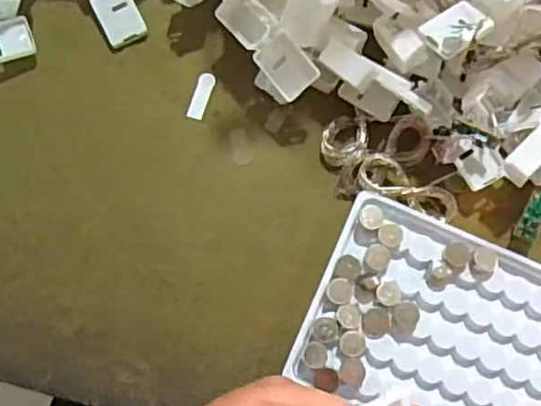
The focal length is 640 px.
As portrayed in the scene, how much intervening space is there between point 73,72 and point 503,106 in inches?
8.12

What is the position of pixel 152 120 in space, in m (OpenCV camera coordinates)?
(-0.057, -0.039, 0.305)

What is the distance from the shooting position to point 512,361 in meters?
0.274

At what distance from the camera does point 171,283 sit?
0.950 feet

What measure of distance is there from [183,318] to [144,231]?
4.4 centimetres

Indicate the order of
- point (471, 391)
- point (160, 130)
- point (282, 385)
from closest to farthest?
point (282, 385) → point (471, 391) → point (160, 130)

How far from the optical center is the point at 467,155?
29.0 centimetres

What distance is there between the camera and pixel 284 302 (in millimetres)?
283

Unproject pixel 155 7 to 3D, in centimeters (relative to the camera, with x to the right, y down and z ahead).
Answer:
(-5.6, -9.6, 31.5)

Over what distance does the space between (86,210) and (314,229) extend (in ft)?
0.345

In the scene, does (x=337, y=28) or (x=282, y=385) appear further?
(x=337, y=28)

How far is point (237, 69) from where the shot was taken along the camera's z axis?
308 mm

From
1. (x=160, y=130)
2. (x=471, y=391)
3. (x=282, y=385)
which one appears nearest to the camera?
(x=282, y=385)

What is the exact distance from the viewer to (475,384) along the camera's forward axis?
0.274 metres

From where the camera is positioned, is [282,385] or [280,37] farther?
[280,37]

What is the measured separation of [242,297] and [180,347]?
1.40 inches

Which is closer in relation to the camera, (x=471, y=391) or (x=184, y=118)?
(x=471, y=391)

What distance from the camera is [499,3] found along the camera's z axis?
0.860ft

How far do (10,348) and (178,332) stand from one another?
74 millimetres

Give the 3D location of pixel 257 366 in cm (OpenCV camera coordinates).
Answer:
(-0.6, 7.2, 28.0)

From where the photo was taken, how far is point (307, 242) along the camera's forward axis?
0.957 feet

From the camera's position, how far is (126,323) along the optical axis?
0.937ft

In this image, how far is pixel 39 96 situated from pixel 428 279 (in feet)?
0.661
